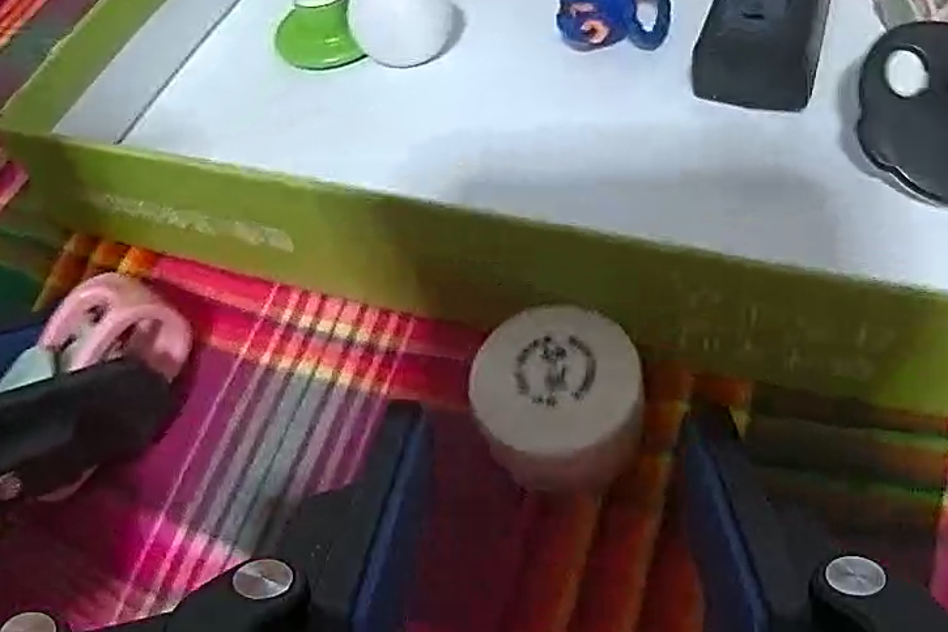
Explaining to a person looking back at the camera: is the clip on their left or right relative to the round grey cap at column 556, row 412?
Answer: Right
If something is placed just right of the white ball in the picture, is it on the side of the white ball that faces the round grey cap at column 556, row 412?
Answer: Yes
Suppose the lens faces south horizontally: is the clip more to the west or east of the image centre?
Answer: East
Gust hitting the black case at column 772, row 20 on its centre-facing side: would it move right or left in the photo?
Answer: Right
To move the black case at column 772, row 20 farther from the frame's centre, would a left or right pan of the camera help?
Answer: Left
